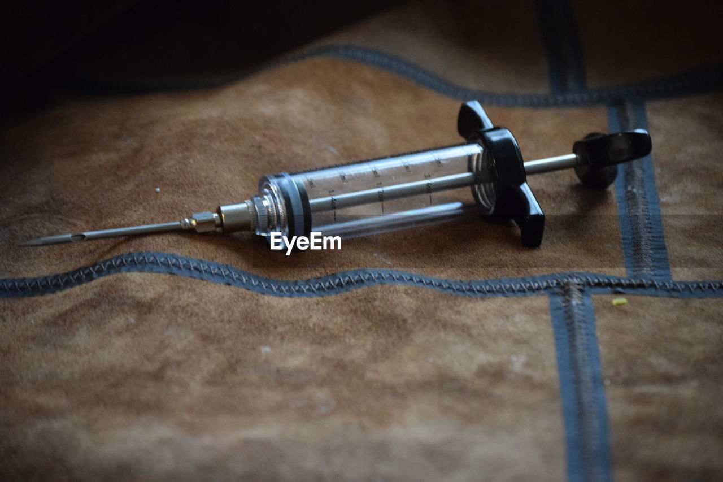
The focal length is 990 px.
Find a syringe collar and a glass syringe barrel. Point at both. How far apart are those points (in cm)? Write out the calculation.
Syringe collar: pixel (505, 174), depth ~ 39.6 cm
Glass syringe barrel: pixel (380, 192), depth ~ 40.3 cm
Difference in the image plane ~ 5.0 cm
Depth difference = 40.3 - 39.6 = 0.7 cm
Total distance = sqrt(difference in the image plane**2 + depth difference**2) = sqrt(5.0**2 + 0.7**2) = 5.0 cm
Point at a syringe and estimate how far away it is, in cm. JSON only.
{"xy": [408, 187], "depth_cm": 40.7}
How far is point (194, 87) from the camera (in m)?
0.499
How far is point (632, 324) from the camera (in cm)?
36.5
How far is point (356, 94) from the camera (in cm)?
49.1
